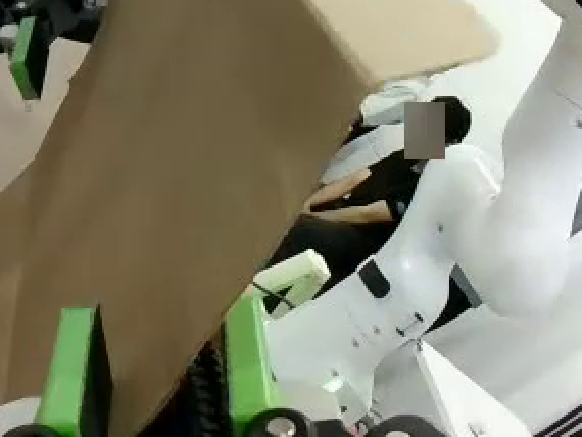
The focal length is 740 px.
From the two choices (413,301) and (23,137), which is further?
(413,301)

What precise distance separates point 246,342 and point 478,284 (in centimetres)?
73.4

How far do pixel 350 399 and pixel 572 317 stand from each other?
6.393ft

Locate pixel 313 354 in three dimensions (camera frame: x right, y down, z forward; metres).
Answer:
(0.030, 0.166, 0.905)

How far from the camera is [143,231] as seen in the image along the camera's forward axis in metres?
0.165

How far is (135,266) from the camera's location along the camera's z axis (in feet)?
0.543

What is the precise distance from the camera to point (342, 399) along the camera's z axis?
932mm

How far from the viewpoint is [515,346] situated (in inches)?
106.90

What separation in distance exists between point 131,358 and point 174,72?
0.215ft

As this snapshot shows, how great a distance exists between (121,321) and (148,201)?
0.028m

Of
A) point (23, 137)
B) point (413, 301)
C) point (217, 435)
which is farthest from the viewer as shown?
point (413, 301)

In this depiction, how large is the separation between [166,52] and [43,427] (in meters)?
0.095

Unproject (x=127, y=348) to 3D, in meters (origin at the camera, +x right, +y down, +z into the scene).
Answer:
(-0.035, 0.029, 0.160)

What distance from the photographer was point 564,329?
261.9 centimetres

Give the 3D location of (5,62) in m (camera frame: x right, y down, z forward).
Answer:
(-0.241, -0.131, 0.586)

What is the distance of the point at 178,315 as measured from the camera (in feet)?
0.475

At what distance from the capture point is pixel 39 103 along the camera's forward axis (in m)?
0.597

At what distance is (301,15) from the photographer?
126mm

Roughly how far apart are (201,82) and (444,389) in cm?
120.7

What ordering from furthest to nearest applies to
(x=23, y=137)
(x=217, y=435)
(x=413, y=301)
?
(x=413, y=301) > (x=23, y=137) > (x=217, y=435)

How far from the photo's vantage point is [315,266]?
1.127 m
